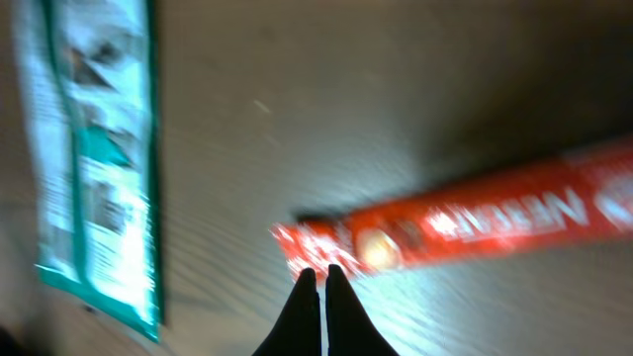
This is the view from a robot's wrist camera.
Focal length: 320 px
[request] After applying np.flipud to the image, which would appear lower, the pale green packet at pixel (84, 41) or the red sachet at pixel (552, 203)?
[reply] the pale green packet
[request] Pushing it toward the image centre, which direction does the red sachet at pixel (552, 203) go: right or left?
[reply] left
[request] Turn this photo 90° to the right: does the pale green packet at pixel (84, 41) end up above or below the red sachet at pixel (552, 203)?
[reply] above
